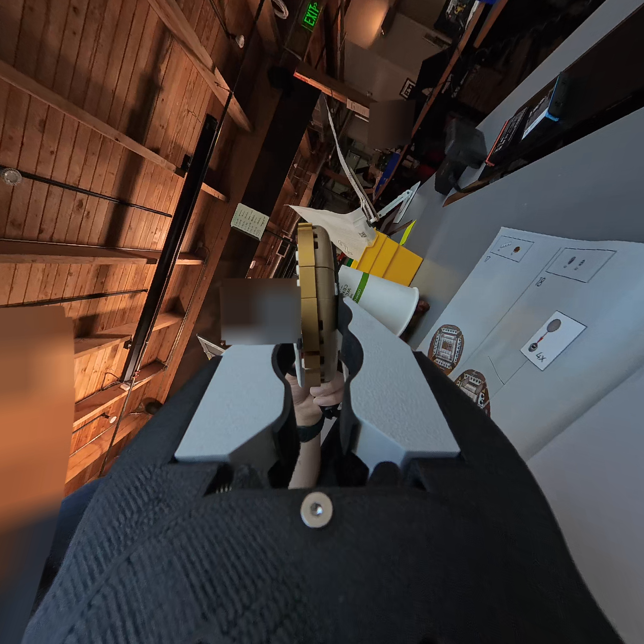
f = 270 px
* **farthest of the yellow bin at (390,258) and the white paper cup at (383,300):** yellow bin
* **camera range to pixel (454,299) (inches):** 11.6
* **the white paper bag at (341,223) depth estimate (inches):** 18.4
